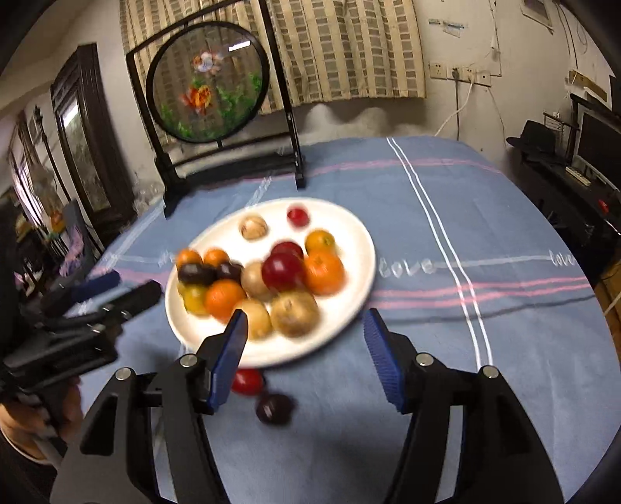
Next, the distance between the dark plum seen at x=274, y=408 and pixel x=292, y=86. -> 105.0 cm
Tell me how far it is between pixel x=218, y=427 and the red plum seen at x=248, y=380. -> 6.0 cm
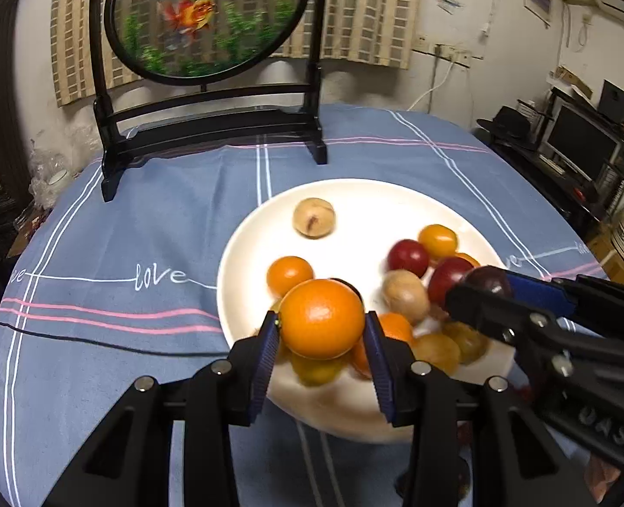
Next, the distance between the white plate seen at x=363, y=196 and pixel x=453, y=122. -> 117.0 cm
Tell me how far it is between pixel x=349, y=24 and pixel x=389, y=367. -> 101.7 cm
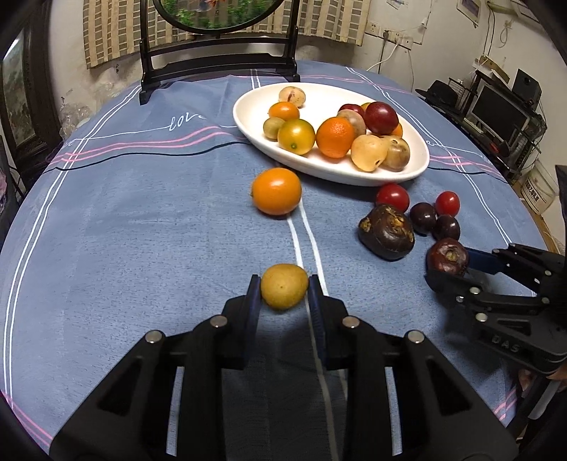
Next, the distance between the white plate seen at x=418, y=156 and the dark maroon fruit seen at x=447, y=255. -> 14.2 cm
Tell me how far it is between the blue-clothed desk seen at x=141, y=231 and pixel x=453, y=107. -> 151.6 cm
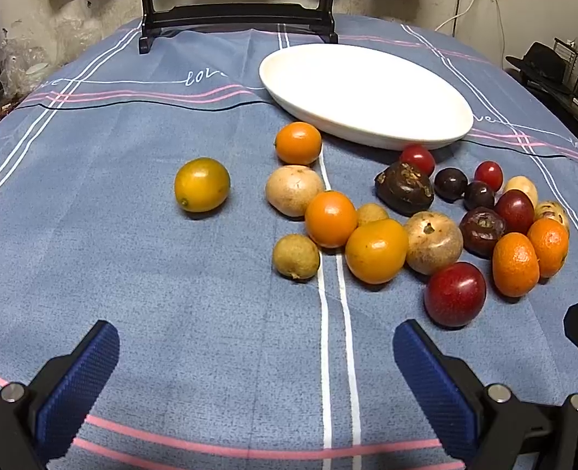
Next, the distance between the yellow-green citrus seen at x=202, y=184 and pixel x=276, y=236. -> 6.1 cm
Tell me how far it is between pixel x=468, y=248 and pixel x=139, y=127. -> 31.8 cm
